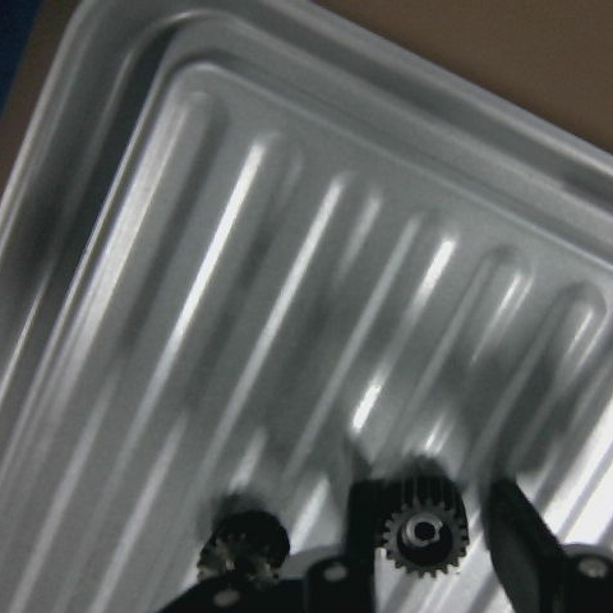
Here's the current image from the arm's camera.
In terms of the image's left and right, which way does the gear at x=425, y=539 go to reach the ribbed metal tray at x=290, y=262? left
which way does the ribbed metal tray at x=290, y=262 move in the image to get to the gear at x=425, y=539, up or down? down
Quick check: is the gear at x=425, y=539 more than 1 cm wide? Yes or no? yes
